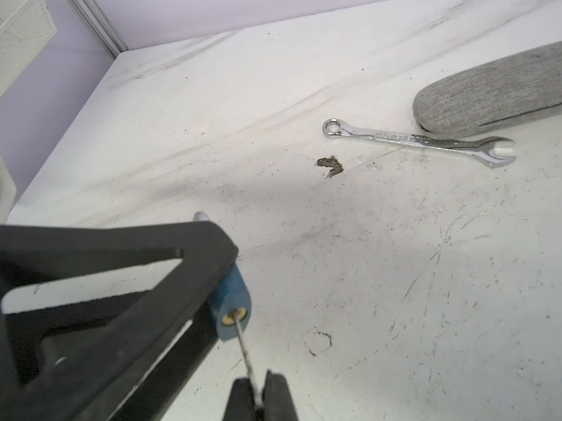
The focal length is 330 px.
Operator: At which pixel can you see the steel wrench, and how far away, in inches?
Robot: 417,142, 13.1 inches
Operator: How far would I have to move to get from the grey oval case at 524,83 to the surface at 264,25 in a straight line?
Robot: 15.7 inches
